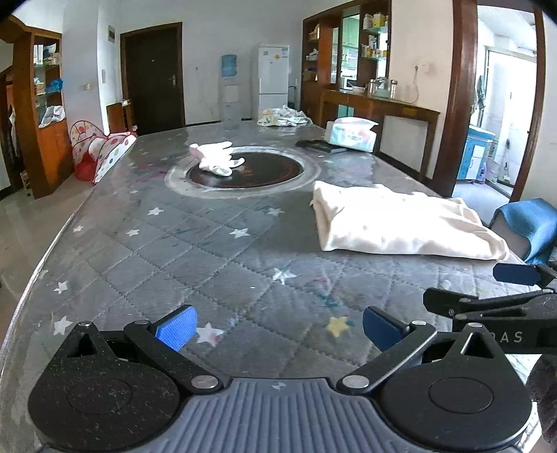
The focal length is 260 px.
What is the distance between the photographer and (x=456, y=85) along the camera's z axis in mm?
1417

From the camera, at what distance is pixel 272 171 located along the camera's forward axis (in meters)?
0.499

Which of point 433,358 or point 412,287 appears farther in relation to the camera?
point 412,287

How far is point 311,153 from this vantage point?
0.600 metres

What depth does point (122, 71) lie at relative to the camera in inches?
114.77

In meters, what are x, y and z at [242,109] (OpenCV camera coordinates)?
(-0.641, -2.239, 3.855)

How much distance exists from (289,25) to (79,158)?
3.867 m

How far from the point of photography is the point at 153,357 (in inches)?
2.70

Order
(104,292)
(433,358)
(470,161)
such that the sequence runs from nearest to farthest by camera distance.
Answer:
(433,358), (104,292), (470,161)

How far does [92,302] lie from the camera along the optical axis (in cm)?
20.9

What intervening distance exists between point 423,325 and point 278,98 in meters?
4.230

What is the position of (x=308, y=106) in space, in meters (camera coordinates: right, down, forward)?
(0.461, -2.287, 3.834)

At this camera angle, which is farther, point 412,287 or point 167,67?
point 167,67

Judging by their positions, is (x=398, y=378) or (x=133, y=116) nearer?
(x=398, y=378)

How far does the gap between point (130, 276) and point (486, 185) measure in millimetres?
3729

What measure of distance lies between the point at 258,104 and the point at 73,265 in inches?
157.96

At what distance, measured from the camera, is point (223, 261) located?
270 millimetres

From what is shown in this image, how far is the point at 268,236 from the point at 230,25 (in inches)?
177.65

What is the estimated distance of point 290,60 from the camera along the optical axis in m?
3.570

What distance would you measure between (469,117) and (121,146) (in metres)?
3.446

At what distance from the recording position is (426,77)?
1663 millimetres

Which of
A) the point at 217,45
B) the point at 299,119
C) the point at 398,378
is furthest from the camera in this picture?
the point at 217,45

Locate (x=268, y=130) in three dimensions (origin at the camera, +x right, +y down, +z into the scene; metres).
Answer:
(-0.042, -0.394, 0.828)
